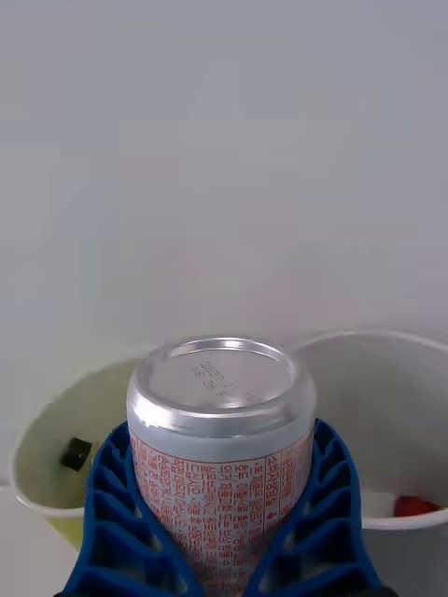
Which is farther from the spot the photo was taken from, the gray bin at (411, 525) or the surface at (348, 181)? The surface at (348, 181)
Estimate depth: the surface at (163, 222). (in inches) Around 14.3 inches
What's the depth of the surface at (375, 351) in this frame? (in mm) Around 379 millimetres
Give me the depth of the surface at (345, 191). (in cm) Around 32.3 centimetres
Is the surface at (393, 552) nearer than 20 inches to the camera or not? Yes
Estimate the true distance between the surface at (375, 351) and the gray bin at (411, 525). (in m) Around 0.194 metres
